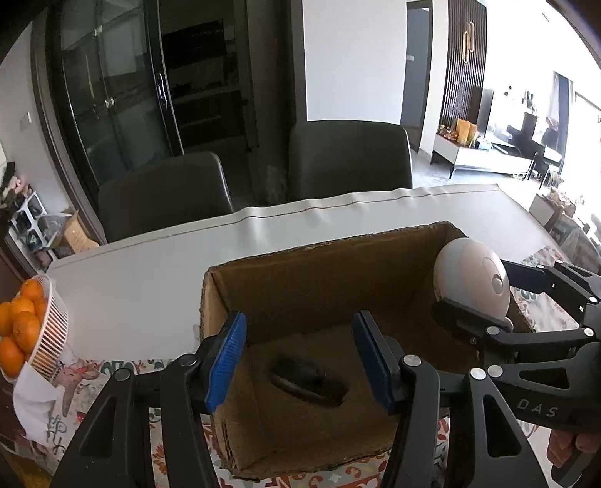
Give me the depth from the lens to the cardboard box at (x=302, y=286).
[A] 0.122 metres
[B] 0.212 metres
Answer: [B] 0.212 metres
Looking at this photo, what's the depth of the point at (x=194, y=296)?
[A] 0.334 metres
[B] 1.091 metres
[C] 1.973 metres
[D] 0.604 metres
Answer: [A] 0.334 metres
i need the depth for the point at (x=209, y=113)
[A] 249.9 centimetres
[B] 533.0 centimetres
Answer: [A] 249.9 centimetres
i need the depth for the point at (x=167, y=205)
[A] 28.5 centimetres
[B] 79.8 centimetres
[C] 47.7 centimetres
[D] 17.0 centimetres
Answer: [C] 47.7 centimetres
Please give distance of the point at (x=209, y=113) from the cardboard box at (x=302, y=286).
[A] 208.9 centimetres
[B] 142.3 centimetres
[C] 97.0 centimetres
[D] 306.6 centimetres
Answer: [D] 306.6 centimetres
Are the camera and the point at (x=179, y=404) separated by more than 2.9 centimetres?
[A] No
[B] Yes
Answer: [B] Yes
